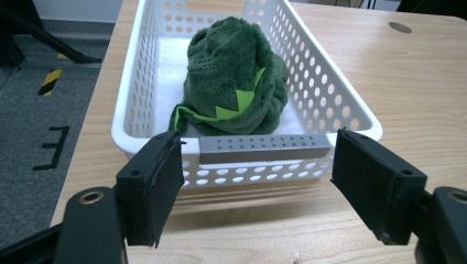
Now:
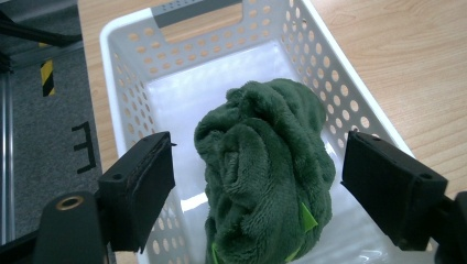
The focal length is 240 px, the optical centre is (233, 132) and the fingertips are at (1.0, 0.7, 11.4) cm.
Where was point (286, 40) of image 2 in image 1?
[274, 30]
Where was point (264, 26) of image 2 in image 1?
[260, 16]
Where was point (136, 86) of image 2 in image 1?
[152, 36]
